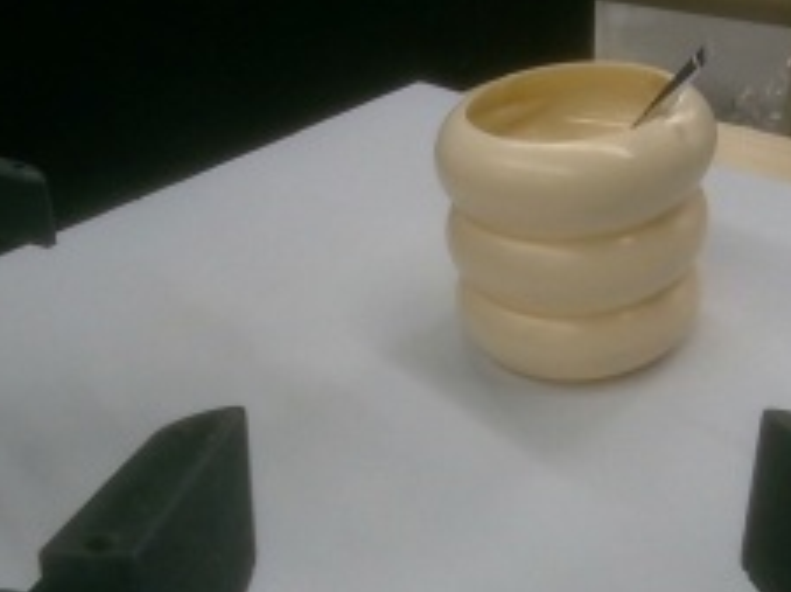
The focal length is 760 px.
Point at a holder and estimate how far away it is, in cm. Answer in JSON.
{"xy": [579, 222], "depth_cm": 26.0}
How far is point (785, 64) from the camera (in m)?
2.30
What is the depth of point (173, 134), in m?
1.01
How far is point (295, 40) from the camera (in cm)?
107.5
